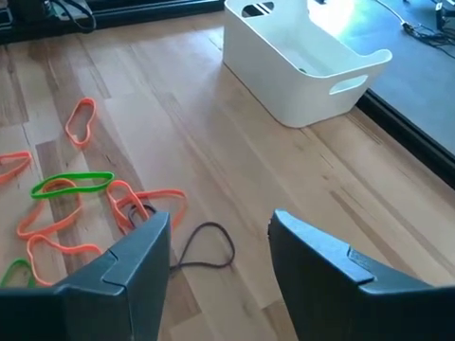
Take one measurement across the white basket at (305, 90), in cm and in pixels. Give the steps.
Real size ~ 20.1 cm
Edges: (224, 19), (356, 100)
Apparent size = sqrt((356 - 224)**2 + (100 - 19)**2) = 155 px
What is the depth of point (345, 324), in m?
0.061
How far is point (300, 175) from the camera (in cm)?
33.8
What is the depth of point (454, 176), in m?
0.342
